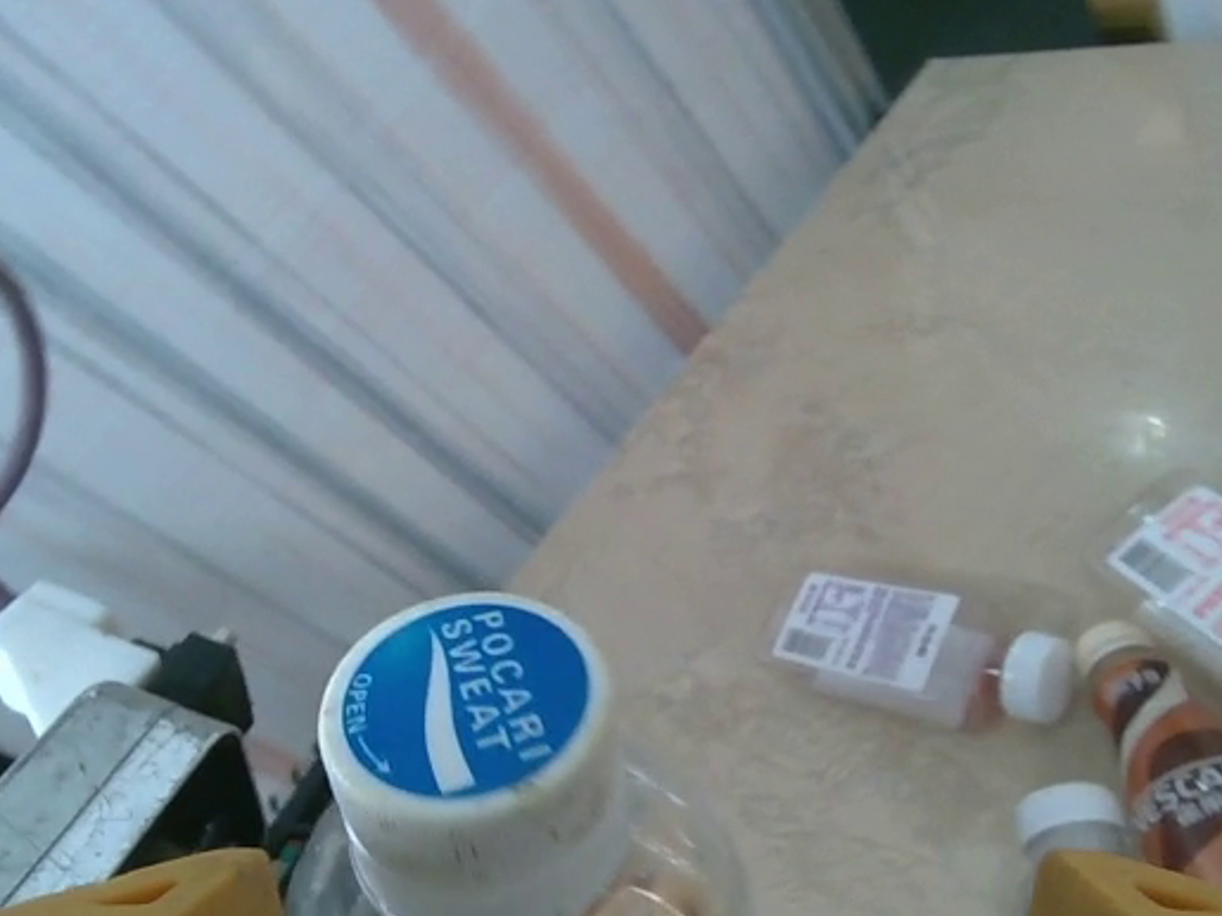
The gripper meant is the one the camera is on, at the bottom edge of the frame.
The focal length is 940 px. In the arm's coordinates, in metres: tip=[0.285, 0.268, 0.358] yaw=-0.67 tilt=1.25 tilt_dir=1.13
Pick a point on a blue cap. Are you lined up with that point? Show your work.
Blue cap: pixel (463, 694)
Spot straight below the gripper: below the image
Offset right in the image ≈ -0.009 m
Offset up in the image ≈ 0.016 m
Image right, in the arm's axes = (cos(yaw), sin(yaw)) = (cos(-0.67), sin(-0.67)) = (0.784, -0.621)
Image up, in the arm's axes = (-sin(yaw), cos(yaw)) = (0.621, 0.784)
Move = offset right × image right + offset up × image up = -0.009 × (0.784, -0.621) + 0.016 × (0.621, 0.784) = (0.003, 0.018) m
Goal = tip + move = (0.285, 0.268) + (0.003, 0.018) = (0.288, 0.286) m
Distance to move = √(0.003² + 0.018²) = 0.018 m
Lined up (within 0.02 m)? 0.018 < 0.02, so yes
